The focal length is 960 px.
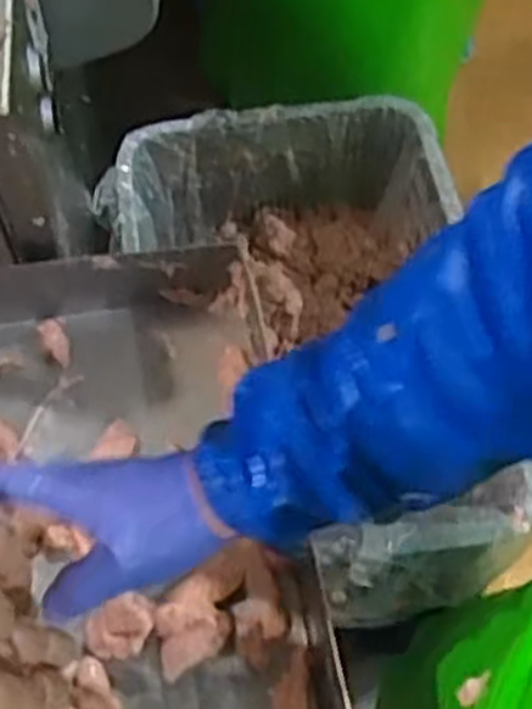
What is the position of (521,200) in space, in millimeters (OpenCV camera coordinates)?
(104, -63, 390)

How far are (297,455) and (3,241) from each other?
0.34 m

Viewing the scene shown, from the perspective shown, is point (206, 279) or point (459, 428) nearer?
point (459, 428)

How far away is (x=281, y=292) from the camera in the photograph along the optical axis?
1130 mm

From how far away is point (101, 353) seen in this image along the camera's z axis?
2.557ft

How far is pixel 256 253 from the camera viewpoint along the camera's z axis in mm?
1197

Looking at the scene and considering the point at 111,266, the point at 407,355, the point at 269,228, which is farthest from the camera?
the point at 269,228

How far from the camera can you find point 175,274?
769 mm

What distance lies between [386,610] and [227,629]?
12.46 inches

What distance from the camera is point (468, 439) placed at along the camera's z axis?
1.469ft

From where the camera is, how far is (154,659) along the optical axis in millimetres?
670

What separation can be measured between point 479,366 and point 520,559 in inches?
20.61

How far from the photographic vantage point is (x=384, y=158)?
3.908ft

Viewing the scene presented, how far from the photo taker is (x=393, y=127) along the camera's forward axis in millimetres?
1132

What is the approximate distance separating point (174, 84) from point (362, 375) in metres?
1.30

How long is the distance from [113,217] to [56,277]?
292mm

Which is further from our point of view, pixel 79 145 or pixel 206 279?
pixel 79 145

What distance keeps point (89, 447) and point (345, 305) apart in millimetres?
483

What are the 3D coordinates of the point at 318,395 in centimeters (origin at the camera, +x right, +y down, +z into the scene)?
(2.5, 1.9, 46.8)

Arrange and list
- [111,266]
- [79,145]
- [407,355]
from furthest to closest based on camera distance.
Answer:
[79,145]
[111,266]
[407,355]

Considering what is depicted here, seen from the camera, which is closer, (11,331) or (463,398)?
(463,398)

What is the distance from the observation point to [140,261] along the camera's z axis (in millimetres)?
745

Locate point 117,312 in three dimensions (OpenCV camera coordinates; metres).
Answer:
(-0.124, -0.036, 0.795)
